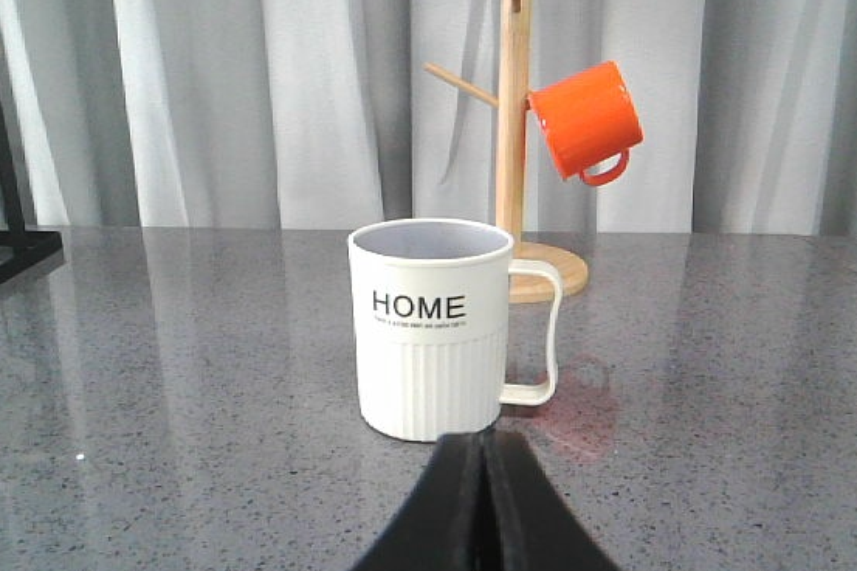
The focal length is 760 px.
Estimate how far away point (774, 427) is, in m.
0.40
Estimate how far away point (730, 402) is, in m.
0.42
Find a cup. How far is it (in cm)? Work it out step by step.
Position in the image: (588, 120)
Edges: (547, 147), (634, 110)
Size in pixels = √((634 − 547)² + (147 − 110)²) = 95 px
True size ≈ 6.8 cm
Depth = focal length × true size ÷ size in pixels = 760 × 6.8 ÷ 95 = 54.4 cm
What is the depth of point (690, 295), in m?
0.59
